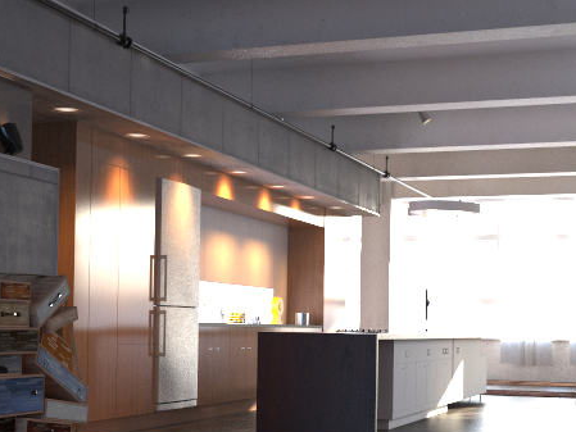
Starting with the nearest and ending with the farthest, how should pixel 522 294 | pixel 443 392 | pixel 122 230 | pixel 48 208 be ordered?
pixel 48 208, pixel 122 230, pixel 443 392, pixel 522 294

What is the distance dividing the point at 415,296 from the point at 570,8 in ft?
49.9

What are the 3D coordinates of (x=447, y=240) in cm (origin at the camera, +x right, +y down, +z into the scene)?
(331, 52, 2389)

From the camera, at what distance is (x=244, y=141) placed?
11936 mm

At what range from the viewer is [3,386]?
6.28 metres

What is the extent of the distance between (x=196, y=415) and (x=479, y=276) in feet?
42.0

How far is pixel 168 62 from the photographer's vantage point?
9.98 m

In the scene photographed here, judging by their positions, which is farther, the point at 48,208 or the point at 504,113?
the point at 504,113

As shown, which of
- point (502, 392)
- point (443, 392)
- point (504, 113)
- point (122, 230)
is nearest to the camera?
point (122, 230)

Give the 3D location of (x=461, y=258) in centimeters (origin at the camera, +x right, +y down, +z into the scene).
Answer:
(360, 89, 2378)

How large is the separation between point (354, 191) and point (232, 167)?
3936 mm

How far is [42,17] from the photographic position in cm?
823

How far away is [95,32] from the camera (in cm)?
896

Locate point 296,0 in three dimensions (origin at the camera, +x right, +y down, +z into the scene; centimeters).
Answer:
(7, -186, 1010)

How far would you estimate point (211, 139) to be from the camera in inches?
437

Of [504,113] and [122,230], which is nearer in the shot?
[122,230]

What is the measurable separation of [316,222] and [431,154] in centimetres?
342

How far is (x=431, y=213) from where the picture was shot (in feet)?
53.2

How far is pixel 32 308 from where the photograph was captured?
6.55 metres

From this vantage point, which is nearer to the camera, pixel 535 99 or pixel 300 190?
pixel 535 99

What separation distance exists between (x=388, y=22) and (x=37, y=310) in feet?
14.8

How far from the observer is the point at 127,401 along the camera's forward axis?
33.9 ft

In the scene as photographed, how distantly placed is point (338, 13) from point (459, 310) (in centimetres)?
1445
